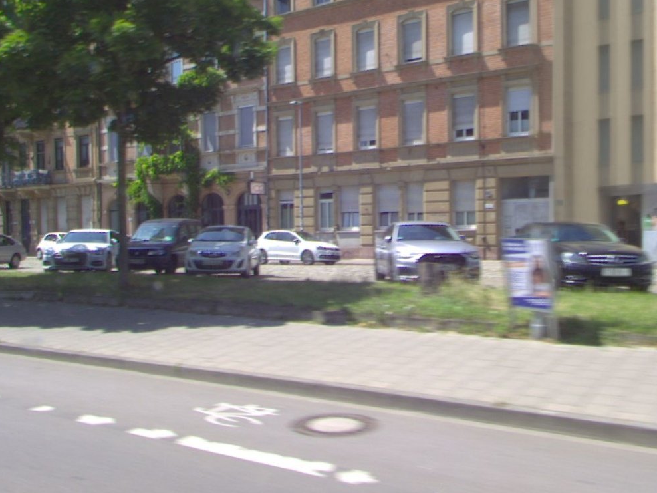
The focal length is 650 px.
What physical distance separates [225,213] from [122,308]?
71.6 feet

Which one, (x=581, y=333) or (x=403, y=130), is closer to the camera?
(x=581, y=333)

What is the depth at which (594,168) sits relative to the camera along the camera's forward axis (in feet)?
78.3

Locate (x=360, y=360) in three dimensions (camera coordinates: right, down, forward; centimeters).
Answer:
(37, 128, 761)

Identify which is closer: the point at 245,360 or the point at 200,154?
the point at 245,360

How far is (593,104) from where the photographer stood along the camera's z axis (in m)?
23.9

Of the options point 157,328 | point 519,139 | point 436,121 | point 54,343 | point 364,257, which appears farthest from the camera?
point 364,257

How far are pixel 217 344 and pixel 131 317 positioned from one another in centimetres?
338

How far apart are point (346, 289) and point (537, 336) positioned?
5.61 metres

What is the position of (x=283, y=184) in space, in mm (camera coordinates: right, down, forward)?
(-2160, -2904, 32180)

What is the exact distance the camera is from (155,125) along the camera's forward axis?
15654 millimetres

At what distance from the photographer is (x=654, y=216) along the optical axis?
2283 centimetres

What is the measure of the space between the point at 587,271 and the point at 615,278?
472mm

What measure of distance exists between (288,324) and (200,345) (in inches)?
65.7

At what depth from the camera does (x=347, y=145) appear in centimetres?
3008

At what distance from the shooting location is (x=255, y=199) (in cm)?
3366

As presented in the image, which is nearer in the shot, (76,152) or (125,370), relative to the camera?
(125,370)

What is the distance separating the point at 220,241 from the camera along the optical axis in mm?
18401

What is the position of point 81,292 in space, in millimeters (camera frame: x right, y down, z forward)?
(-5283, 953, 14294)

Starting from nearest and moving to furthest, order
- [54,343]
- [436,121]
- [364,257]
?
1. [54,343]
2. [436,121]
3. [364,257]

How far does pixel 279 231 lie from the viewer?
32676mm

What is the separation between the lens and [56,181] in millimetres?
42721

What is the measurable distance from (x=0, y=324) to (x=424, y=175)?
1932 centimetres
